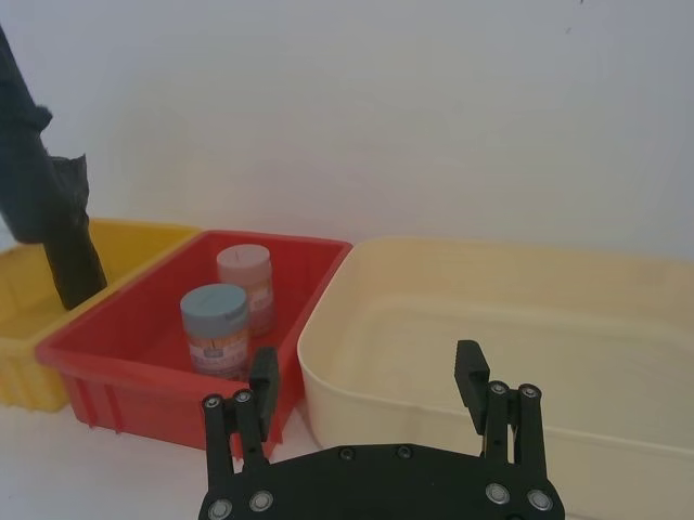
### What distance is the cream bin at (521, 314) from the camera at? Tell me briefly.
Looking through the camera, the cream bin at (521, 314) is about 0.433 meters away.

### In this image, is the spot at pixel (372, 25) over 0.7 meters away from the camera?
No

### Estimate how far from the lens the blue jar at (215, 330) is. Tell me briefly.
From the lens, the blue jar at (215, 330) is about 0.301 meters away.

